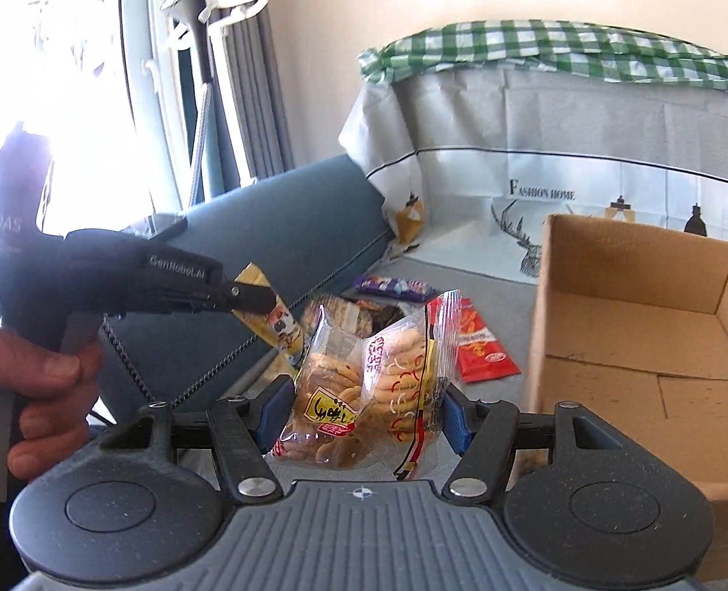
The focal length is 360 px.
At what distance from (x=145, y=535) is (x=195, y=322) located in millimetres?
306

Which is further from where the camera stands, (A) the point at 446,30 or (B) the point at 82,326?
(A) the point at 446,30

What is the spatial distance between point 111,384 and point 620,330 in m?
0.506

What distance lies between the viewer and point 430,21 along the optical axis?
671 mm

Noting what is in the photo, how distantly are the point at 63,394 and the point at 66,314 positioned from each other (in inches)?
1.58

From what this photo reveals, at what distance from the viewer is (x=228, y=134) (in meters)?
0.785

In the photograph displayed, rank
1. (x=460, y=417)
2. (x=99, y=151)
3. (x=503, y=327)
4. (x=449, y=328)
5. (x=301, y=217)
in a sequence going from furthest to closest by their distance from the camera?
(x=99, y=151)
(x=301, y=217)
(x=503, y=327)
(x=449, y=328)
(x=460, y=417)

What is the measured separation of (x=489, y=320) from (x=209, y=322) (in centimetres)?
32.1

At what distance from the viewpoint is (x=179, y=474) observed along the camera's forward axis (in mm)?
56

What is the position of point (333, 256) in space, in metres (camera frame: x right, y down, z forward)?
(-0.043, -0.056, 0.509)

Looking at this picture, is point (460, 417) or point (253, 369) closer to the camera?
point (460, 417)

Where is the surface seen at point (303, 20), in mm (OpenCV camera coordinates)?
(-176, -807, 813)

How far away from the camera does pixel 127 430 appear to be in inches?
2.73

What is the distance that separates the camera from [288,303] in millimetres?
436

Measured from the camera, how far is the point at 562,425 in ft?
0.244

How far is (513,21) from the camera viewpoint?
516 millimetres

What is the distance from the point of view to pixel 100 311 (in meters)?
0.143

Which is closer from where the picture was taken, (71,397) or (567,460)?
(567,460)

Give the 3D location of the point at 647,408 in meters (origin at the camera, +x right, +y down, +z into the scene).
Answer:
(0.251, 0.099, 0.231)

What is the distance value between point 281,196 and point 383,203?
0.670 ft

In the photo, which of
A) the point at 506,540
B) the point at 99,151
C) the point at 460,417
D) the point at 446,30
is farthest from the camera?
the point at 99,151

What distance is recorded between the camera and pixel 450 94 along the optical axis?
59.3cm

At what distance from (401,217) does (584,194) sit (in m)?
0.348
